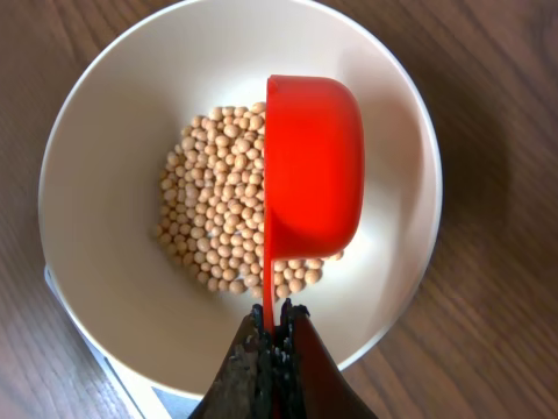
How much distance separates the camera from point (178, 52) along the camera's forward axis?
0.599 ft

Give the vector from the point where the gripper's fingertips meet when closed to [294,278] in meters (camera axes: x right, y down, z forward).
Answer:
(0.012, 0.002, 0.106)

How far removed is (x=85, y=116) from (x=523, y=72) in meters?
0.254

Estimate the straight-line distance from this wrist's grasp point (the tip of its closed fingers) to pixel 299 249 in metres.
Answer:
0.028

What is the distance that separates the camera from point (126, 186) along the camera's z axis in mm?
201

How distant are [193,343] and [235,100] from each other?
0.433ft

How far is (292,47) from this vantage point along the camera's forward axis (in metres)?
0.178

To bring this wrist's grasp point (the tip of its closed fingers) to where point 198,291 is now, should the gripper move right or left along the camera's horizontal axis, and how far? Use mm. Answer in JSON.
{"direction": "left", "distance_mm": 40}

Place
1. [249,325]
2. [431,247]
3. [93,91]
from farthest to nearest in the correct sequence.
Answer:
1. [93,91]
2. [431,247]
3. [249,325]

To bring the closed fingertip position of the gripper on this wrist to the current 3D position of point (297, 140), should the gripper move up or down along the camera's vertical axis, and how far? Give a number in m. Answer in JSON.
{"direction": "up", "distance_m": 0.053}

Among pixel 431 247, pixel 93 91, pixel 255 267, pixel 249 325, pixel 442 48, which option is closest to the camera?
pixel 249 325

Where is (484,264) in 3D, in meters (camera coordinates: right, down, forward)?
(0.122, 0.033, 0.228)

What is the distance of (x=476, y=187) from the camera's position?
234 mm

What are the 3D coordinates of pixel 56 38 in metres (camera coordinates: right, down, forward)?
(-0.179, -0.137, 0.294)

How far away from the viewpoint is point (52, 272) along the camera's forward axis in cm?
15.7

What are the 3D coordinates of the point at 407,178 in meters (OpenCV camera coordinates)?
(0.054, -0.013, 0.160)

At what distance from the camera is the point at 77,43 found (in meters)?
0.291

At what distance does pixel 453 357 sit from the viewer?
22.5 centimetres

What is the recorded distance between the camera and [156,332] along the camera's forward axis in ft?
0.560

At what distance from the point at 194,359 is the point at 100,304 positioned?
4.8 cm

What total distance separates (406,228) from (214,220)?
4.08 inches

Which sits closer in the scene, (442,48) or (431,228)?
(431,228)

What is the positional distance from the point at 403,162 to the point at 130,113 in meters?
0.135

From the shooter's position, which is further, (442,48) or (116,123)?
(442,48)

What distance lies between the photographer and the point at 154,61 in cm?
18.0

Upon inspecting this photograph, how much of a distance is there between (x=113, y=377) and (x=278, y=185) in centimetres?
21.0

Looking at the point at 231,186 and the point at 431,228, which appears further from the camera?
the point at 231,186
